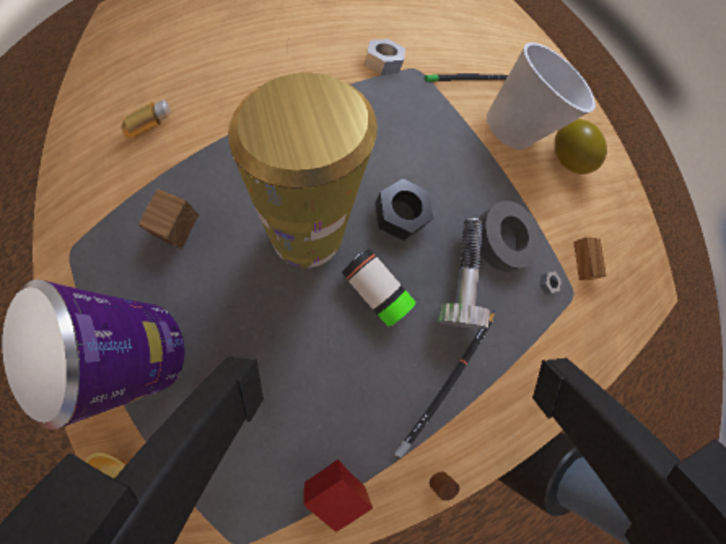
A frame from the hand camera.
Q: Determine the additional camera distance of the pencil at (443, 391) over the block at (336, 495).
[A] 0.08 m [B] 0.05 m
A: B
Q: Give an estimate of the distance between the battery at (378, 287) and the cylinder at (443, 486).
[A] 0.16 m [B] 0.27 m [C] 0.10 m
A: A
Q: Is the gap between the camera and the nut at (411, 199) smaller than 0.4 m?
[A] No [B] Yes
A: B
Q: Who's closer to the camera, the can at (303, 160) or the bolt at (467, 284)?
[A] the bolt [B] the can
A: B
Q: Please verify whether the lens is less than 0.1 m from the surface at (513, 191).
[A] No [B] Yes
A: A
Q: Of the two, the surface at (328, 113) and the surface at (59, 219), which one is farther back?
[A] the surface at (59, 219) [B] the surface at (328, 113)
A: A
